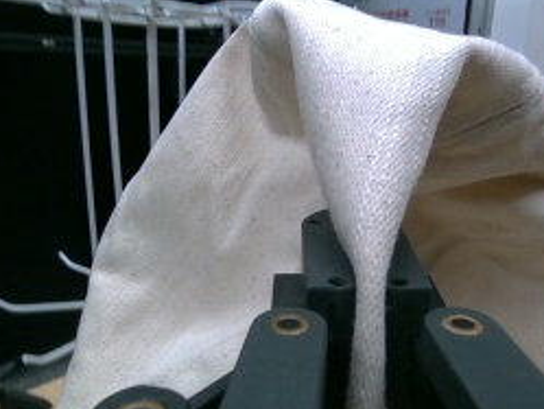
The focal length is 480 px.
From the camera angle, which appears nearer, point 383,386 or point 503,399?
point 503,399

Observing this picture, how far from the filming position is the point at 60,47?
125.6cm

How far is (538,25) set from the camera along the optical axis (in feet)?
4.228

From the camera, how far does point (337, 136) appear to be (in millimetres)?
90

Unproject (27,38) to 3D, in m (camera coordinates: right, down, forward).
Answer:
(-0.593, -0.404, 1.209)

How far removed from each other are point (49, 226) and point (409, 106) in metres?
1.426

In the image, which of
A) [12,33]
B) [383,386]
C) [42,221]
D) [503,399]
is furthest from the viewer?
[42,221]

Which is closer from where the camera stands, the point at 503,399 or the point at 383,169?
the point at 503,399

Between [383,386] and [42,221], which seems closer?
[383,386]

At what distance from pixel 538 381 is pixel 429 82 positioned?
0.053 meters

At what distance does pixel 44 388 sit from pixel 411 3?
1397mm

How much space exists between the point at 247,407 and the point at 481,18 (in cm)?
147.5

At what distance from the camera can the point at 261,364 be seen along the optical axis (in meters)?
0.062

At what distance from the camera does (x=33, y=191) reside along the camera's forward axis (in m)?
1.309

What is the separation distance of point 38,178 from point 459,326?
1397mm

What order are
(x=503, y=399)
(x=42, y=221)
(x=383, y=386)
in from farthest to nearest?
1. (x=42, y=221)
2. (x=383, y=386)
3. (x=503, y=399)

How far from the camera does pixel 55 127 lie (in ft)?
4.274

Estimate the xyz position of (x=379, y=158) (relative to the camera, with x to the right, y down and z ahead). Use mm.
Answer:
(19, -8, 84)

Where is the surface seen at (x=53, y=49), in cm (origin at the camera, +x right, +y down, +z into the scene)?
(-54.9, -39.2, 124.9)

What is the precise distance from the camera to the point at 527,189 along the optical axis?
14.1 centimetres

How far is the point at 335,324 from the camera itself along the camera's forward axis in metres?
0.080

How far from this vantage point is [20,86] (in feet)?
4.022
